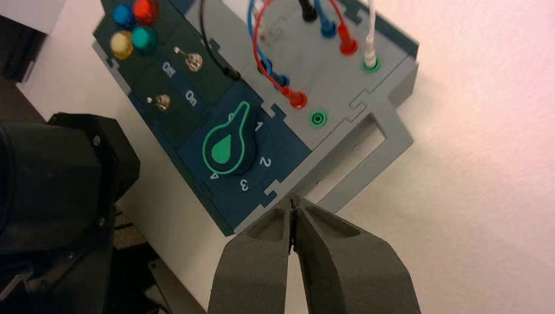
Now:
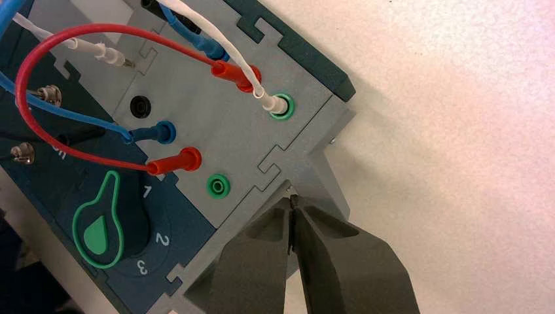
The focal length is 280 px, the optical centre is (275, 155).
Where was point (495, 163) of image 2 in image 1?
out of view
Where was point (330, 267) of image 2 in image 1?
on the gripper
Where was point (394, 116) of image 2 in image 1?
[479, 68]
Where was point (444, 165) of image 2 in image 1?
[530, 101]
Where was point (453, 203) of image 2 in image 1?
[545, 131]
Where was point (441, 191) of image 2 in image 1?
[531, 122]
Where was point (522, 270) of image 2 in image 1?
out of view
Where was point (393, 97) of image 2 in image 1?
[477, 54]
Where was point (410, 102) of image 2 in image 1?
[492, 56]
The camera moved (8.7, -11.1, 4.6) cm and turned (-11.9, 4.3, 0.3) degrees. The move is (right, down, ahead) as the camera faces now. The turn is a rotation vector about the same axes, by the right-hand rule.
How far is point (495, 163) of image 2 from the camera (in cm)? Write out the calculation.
Same point in image 1: out of view, so can't triangulate
Estimated depth: about 19.8 cm
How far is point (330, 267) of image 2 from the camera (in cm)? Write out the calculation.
Same point in image 1: it moves with the camera, so can't triangulate
Estimated depth: about 7.7 cm
